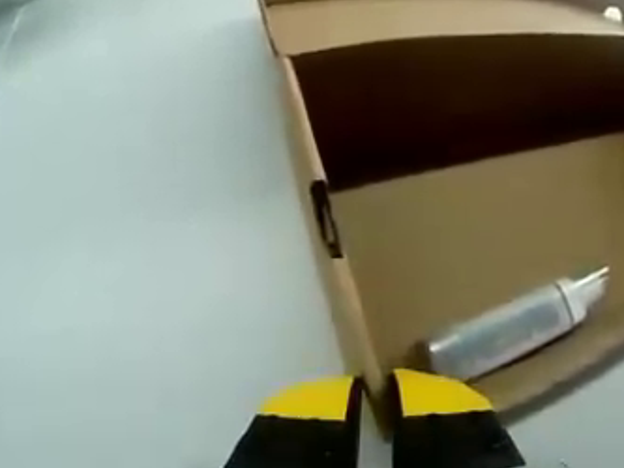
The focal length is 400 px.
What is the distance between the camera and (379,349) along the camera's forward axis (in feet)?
0.638

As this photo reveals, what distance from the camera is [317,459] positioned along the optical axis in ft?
0.240

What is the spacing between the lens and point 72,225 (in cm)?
22.6

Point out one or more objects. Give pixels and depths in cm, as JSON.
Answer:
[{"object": "white worktop", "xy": [83, 240], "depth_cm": 22.2}, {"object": "silver bottle", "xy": [520, 322], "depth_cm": 17.0}, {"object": "shoe box", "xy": [512, 184], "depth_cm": 22.6}]

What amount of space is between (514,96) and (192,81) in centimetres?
21.9

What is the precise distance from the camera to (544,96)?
0.207 meters

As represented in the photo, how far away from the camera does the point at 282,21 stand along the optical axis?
9.41 inches

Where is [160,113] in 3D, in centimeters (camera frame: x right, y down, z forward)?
(-10.9, -8.1, 25.4)

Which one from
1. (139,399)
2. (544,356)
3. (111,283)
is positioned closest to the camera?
(544,356)

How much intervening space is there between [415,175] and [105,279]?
0.197 meters

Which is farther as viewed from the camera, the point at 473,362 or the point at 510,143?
the point at 510,143

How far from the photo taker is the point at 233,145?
0.243 meters

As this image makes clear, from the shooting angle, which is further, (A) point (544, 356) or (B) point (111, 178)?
(B) point (111, 178)

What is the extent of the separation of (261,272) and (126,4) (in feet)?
0.973

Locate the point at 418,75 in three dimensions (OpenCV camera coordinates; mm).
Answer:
(50, -77, 176)

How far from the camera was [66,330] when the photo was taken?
7.96 inches

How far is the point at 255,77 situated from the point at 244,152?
0.063 m

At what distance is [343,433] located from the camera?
0.081m
